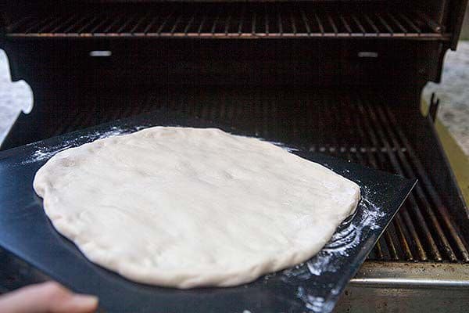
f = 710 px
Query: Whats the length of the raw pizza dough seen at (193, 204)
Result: 0.320 meters
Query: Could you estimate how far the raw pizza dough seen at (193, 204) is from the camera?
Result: 0.717 meters
